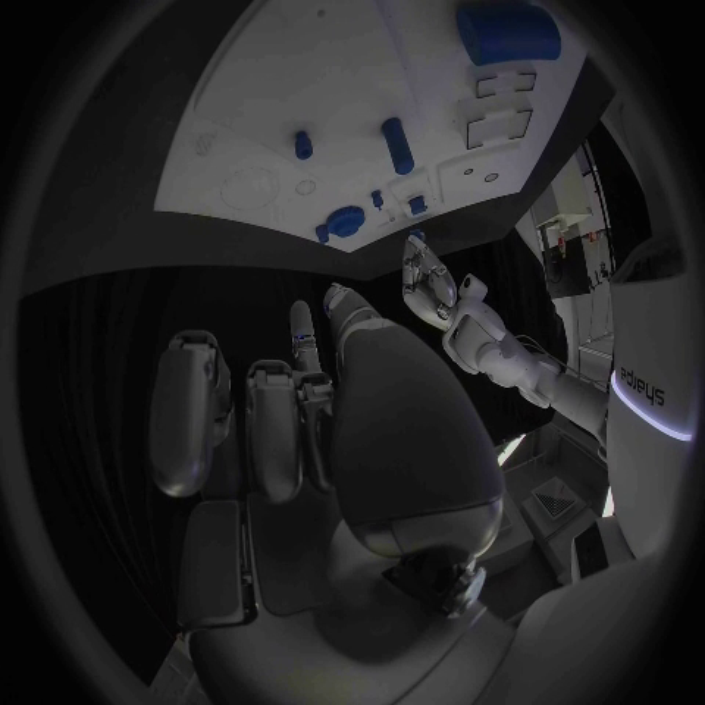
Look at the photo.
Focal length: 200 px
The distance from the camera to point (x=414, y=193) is 23.8 centimeters.
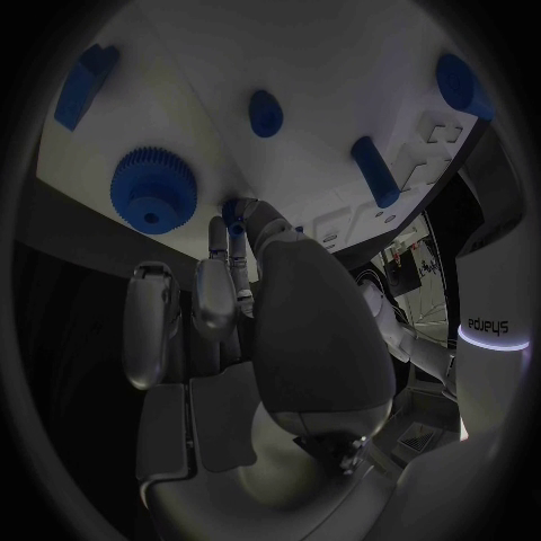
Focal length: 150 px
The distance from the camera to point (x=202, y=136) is 6.9 centimeters.
